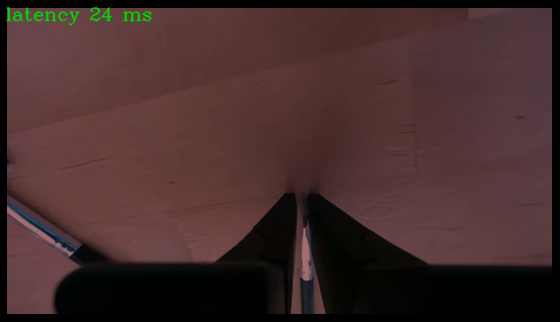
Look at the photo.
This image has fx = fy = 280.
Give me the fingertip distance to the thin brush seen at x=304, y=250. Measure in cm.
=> 2.0 cm
